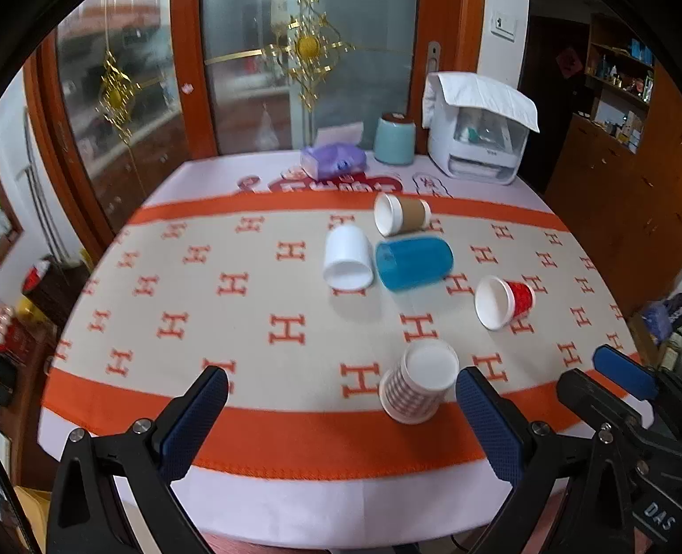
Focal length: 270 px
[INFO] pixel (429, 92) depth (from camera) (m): 0.596
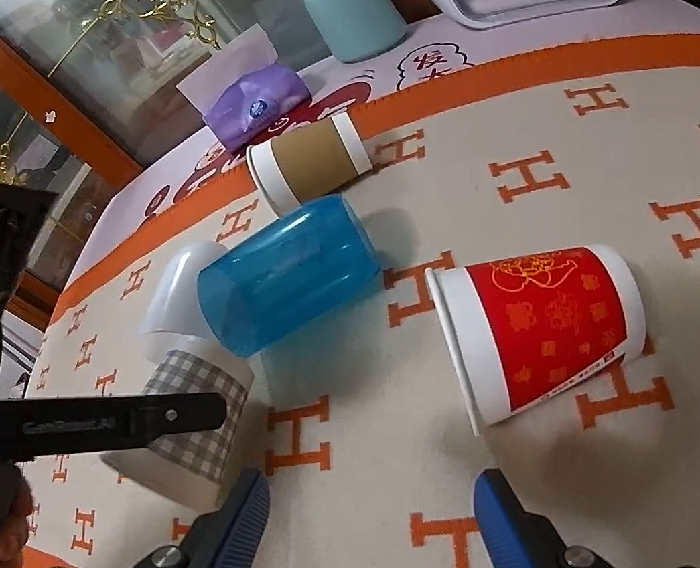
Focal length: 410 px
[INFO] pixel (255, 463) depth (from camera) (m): 0.219
